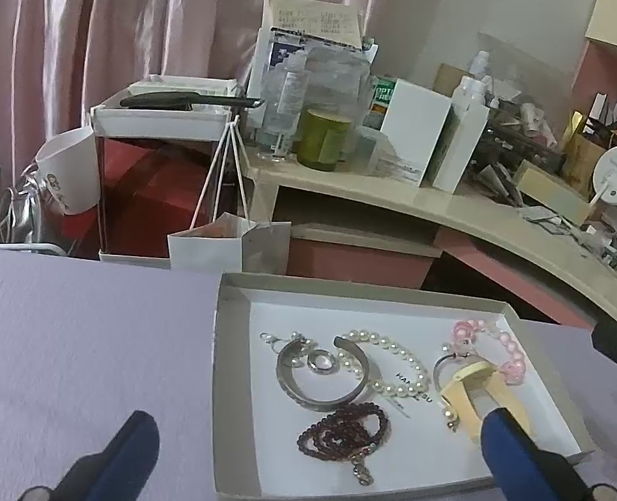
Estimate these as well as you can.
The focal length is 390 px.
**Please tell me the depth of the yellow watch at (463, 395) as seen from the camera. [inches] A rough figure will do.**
Depth: 10 inches.

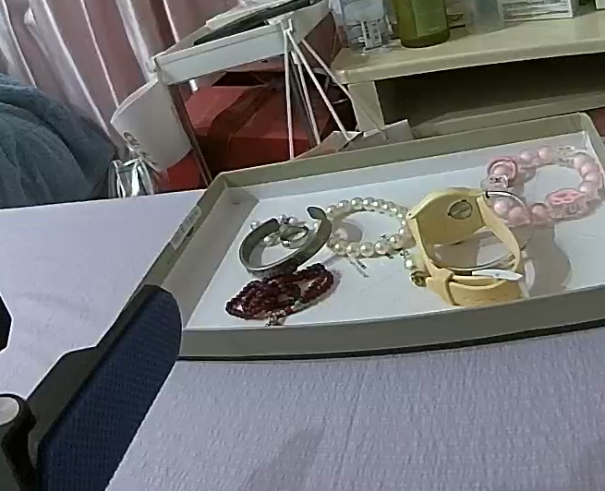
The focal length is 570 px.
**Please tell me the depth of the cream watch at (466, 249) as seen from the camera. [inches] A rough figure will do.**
Depth: 13 inches.

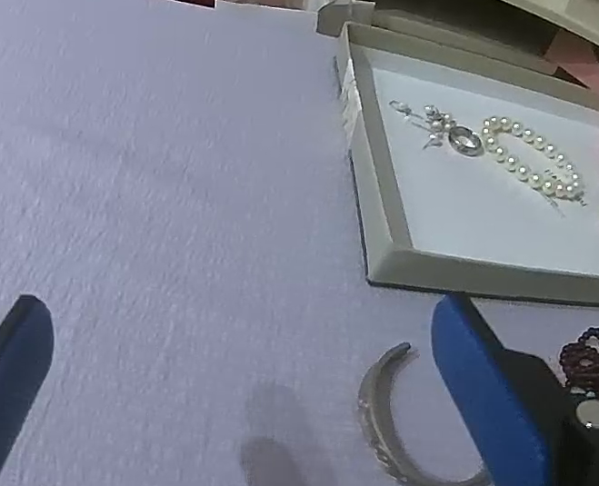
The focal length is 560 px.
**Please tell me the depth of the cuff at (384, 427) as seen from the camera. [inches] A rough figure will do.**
Depth: 8 inches.

